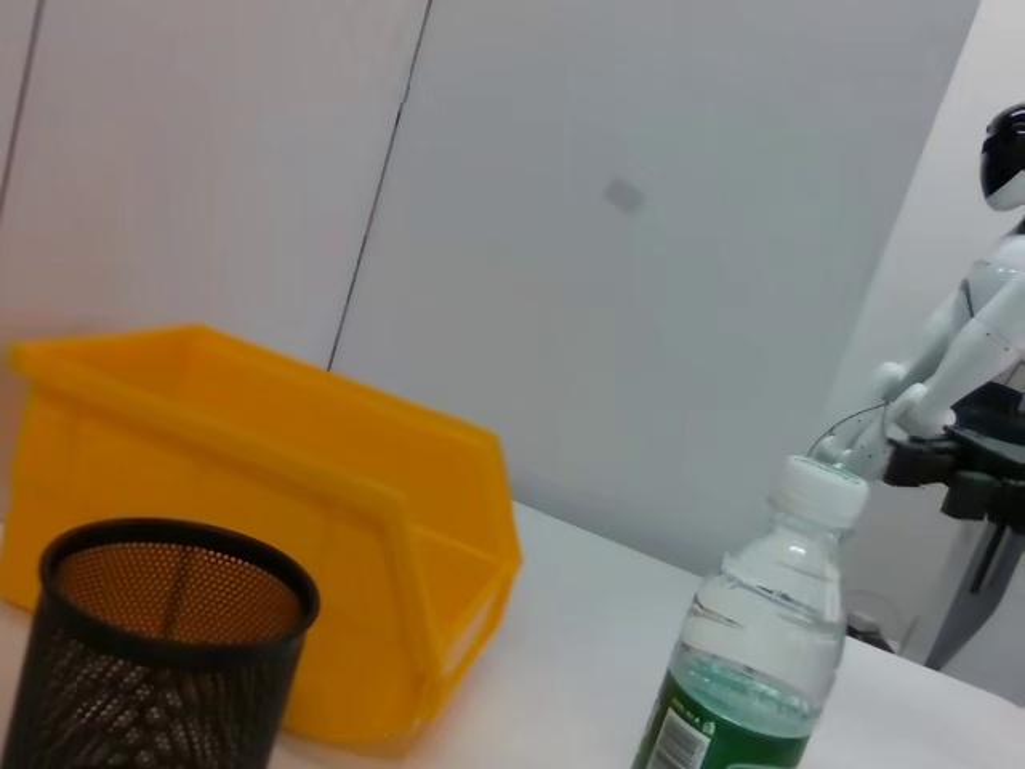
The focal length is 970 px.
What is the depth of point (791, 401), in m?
0.762
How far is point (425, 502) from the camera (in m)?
0.513
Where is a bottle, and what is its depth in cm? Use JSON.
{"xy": [755, 643], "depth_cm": 35.2}
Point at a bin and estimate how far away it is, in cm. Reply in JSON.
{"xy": [273, 483], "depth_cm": 39.1}
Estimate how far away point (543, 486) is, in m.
0.820
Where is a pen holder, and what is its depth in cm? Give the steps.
Pixel: (162, 656)
Edges: (30, 631), (291, 684)
Size in the image = √((291 − 30)² + (684 − 631)²) = 266 px
True size ≈ 7.6 cm
Distance from the camera = focal length × true size ÷ size in the image = 970 × 7.6 ÷ 266 = 27.7 cm
